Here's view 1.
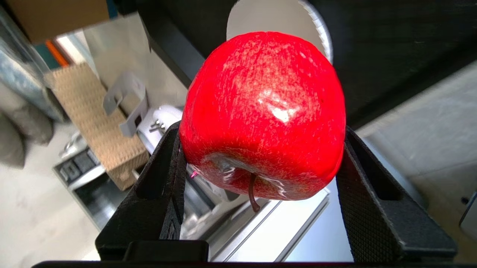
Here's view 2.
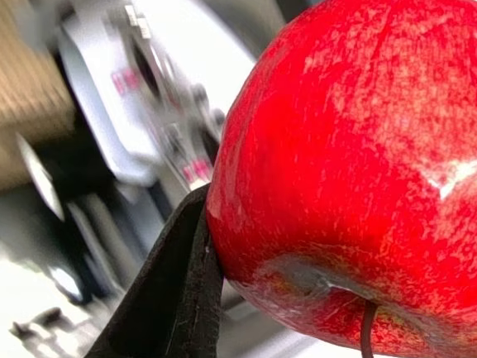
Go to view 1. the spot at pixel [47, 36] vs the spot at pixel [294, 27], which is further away The spot at pixel [47, 36].
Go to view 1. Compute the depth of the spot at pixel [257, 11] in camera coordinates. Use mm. 196 mm.
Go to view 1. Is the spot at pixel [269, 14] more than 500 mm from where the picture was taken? No.
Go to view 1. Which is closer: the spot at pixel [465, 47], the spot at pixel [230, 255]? The spot at pixel [465, 47].
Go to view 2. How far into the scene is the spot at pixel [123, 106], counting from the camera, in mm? 471 mm.
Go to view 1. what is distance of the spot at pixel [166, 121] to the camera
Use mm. 378 mm.
